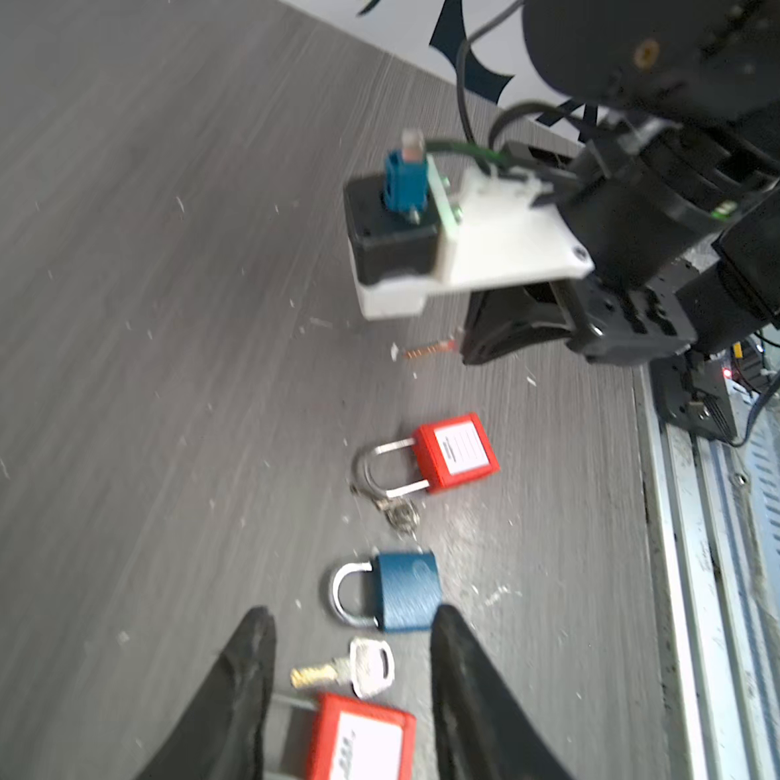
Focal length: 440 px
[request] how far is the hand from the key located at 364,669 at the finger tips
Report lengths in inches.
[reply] 6.4 inches
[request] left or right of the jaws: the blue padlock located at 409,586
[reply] right
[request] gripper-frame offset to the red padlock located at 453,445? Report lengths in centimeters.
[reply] right by 7.0 centimeters; down by 7.4 centimeters; forward by 17.3 centimeters
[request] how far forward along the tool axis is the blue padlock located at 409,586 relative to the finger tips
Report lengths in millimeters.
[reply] 107 millimeters
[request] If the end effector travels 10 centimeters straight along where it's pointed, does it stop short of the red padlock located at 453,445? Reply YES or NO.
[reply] YES
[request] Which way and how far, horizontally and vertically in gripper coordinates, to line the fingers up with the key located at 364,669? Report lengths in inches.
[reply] right by 0.4 inches; down by 5.6 inches
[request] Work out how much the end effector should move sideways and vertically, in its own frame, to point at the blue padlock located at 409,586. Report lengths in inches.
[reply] right by 1.4 inches; down by 4.5 inches
